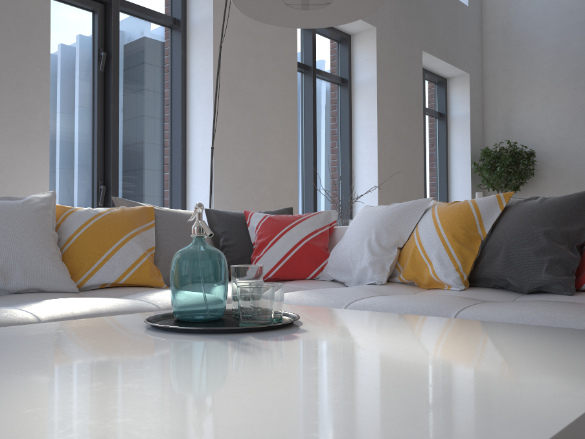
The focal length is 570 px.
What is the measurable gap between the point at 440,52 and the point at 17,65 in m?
5.45

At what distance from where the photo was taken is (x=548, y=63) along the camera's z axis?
7.73 meters

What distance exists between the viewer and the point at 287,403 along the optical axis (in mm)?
595

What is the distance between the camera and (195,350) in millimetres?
908

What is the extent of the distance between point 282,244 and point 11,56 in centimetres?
198

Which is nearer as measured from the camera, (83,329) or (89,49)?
(83,329)

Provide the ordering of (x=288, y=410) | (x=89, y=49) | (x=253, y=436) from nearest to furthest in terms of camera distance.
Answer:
1. (x=253, y=436)
2. (x=288, y=410)
3. (x=89, y=49)

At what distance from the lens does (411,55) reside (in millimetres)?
6844

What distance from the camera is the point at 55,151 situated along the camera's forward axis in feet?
13.3

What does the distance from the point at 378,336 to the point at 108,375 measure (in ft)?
1.62

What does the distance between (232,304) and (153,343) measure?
35cm

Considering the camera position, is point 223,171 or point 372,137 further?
point 372,137

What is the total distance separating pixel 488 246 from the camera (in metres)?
2.33

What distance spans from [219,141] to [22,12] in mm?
1637

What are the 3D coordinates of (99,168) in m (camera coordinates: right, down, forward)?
(-1.42, -0.38, 4.25)

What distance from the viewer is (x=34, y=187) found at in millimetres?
3471

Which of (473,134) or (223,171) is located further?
(473,134)

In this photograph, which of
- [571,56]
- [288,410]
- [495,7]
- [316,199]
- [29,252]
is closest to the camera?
[288,410]

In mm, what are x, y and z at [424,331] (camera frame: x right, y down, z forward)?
(252, 214, 1094)

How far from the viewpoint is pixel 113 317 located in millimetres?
1352

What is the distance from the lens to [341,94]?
6.52 metres

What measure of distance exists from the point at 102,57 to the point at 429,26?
4446 mm

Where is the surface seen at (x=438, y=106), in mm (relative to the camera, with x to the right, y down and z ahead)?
(2088, -1614, 8244)
